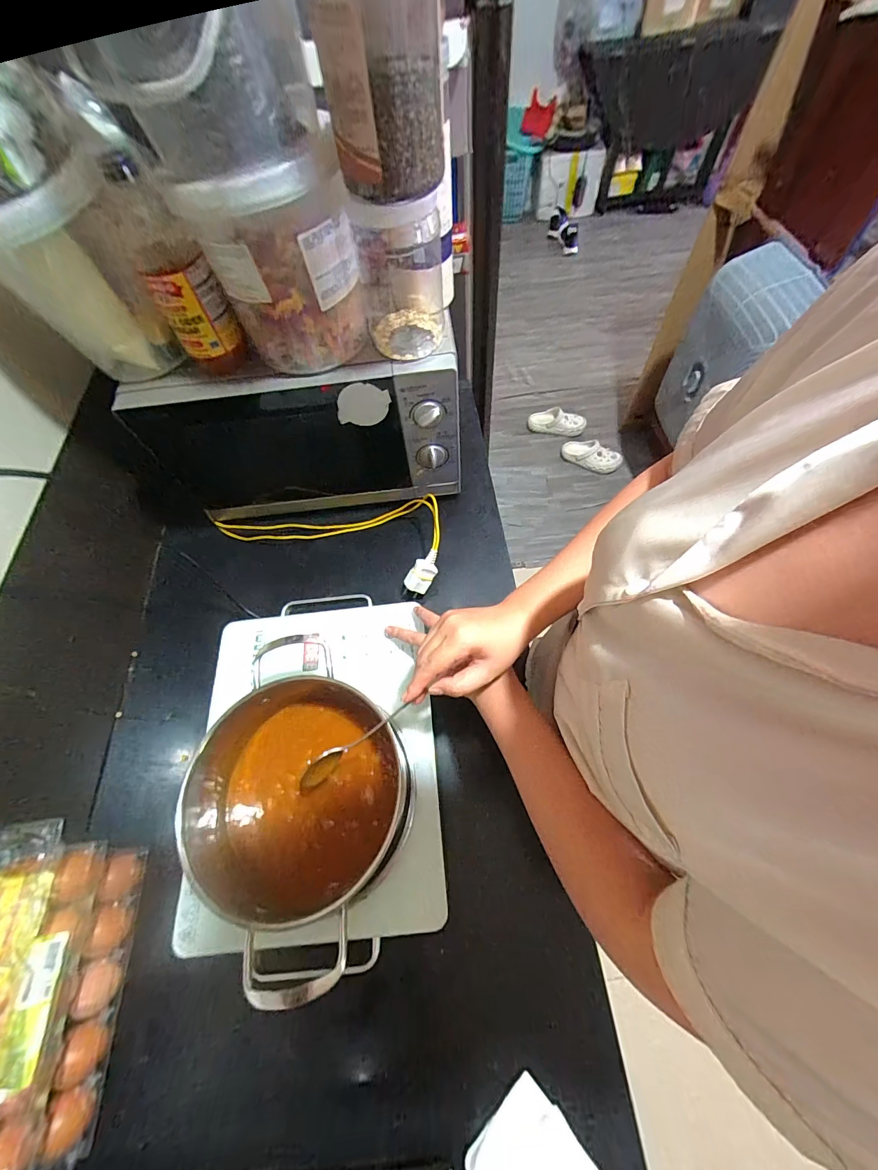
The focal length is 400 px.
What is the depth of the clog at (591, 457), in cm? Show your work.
Edges: (563, 443), (620, 468)
Physical size ≈ 26.0 cm
Apparent size = √((620 − 563)² + (468 − 443)²) = 62 px
Depth = focal length × physical size / apparent size = 400 × 26.0 / 62 = 167.7 cm
